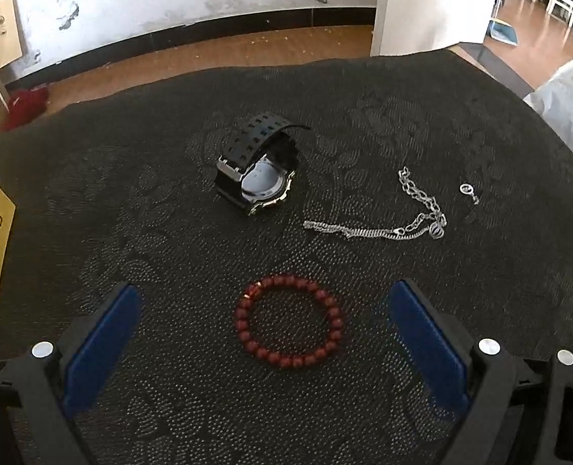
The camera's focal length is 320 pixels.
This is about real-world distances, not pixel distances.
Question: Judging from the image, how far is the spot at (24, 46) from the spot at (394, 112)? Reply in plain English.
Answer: The distance of the spot at (24, 46) from the spot at (394, 112) is about 1714mm.

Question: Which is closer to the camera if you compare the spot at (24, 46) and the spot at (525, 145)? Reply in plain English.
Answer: Between the spot at (24, 46) and the spot at (525, 145), the one more in the foreground is the spot at (525, 145).

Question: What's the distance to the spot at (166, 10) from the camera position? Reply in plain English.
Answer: The spot at (166, 10) is at a depth of 1089mm.

